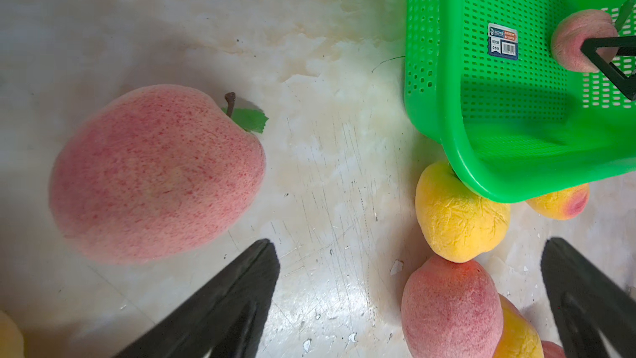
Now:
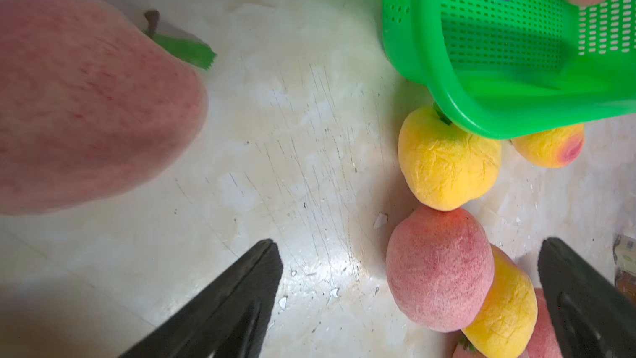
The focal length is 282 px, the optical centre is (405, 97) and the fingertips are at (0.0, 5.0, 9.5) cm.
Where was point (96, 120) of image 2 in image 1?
[200, 194]
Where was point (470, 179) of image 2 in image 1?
[482, 235]
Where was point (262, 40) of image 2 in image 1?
[305, 104]
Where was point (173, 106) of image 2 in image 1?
[248, 177]
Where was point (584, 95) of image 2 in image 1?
[587, 153]
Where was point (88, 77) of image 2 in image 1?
[198, 162]
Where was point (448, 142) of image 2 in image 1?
[463, 200]
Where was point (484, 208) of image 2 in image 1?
[493, 256]
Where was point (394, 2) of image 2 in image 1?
[417, 71]
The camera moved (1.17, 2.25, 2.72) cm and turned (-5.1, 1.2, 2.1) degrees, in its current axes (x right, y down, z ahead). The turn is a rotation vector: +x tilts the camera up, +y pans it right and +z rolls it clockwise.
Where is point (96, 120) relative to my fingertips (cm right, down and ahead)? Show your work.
Match in image 1: (200, 194)
Lens distortion: small
Corrected for the turn = (200, 194) rotated by (5.1, -1.2, -2.1) degrees = (200, 175)
Shift in x = 200 - 96 = 104 px
Pixels from centre = 200 - 405 = -205 px
Depth = (focal length * move right - pixels from centre * move ahead) / shift = (282 * 1.17 - (-205) * 2.72) / 104 = (329.94 - (-557.6)) / 104 = 887.54 / 104 = 8.5 cm
Right of the camera = (x - centre x) * depth / focal length = (96 - 405) * 8.5 / 282 = -9.3 cm
Down from the camera = (y - centre y) * depth / focal length = (120 - 97) * 8.5 / 282 = 0.7 cm
Offset = (right, down, depth) - fingertips = (-9.3, 0.7, 8.5) - (0.0, 5.0, 9.5) = (-9.3, -4.3, -1.0) cm
Between the fingers? no
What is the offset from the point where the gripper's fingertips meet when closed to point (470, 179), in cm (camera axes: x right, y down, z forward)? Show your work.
Match in image 1: (482, 235)
Lens distortion: small, but non-square pixels can throw off triangulation
Depth ~ 18.6 cm
Right of the camera ~ 4.3 cm
Down from the camera ~ 5.1 cm
Offset = (right, down, depth) - fingertips = (4.3, 5.1, 18.6) - (0.0, 5.0, 9.5) = (4.3, 0.1, 9.1) cm
Between the fingers? no
